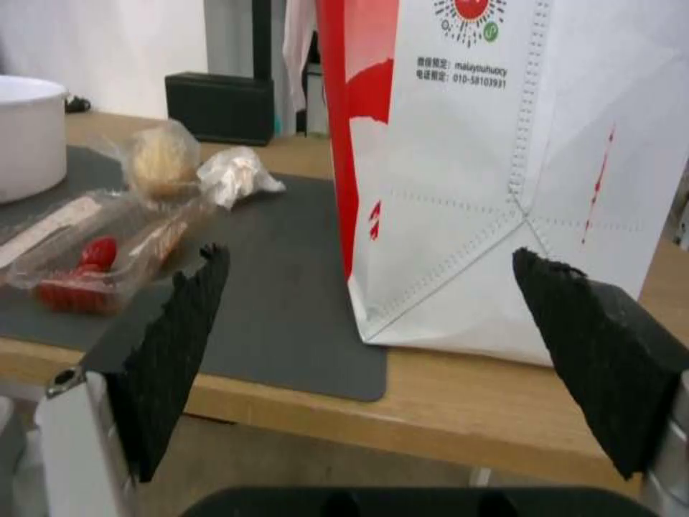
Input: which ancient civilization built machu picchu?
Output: the inca
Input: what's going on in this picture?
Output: a gripper with two black fingers is facing a table that holds a big white and red bag, a clear plastic container with red food in it, and a few other items.
Input: Find the depth of the takeout bag seen at [502, 179]. Measure in millimetres. Digits only.
Output: 237
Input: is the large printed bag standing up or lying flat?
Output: it's standing upright.
Input: Is the surface at [174, 477] more than 2000 millimeters from where the picture was taken? (yes/no)
Output: no
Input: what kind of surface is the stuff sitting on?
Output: a wooden table with a dark grey mat
